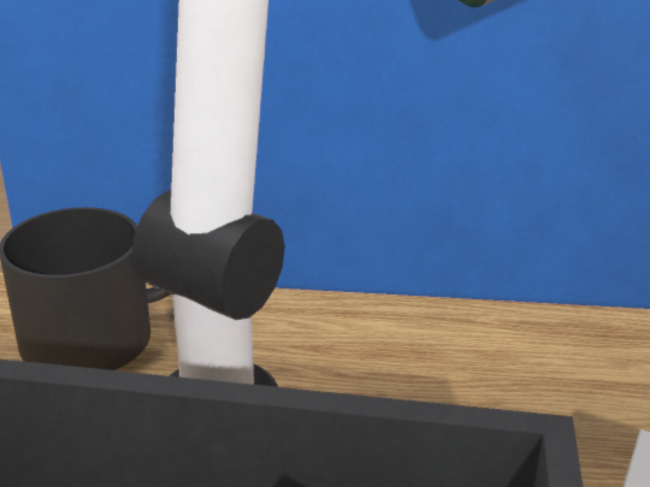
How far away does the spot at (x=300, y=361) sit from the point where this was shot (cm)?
Around 58.4 cm.
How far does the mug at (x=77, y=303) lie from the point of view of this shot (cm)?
Roughly 53.8 cm from the viewpoint.
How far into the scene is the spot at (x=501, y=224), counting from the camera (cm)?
It's about 94.5 cm away.
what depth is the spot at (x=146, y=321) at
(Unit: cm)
The depth is 59.0 cm.
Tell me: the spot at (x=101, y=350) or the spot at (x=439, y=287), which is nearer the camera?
The nearer one is the spot at (x=101, y=350).
